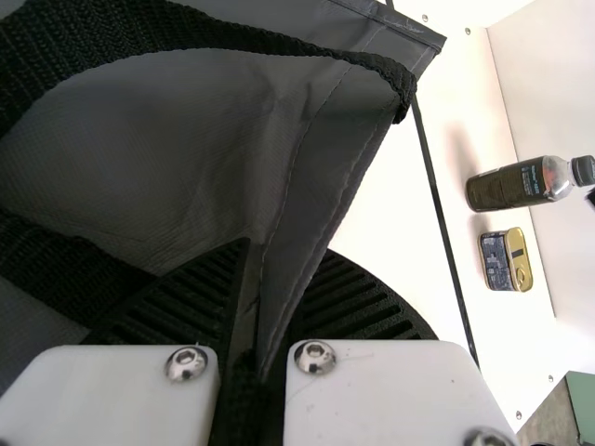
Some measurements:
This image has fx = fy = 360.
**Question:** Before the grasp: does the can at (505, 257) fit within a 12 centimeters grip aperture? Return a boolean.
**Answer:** true

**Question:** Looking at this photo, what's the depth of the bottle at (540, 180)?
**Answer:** about 49.2 centimeters

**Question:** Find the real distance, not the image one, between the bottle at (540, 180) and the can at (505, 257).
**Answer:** about 12.6 centimeters

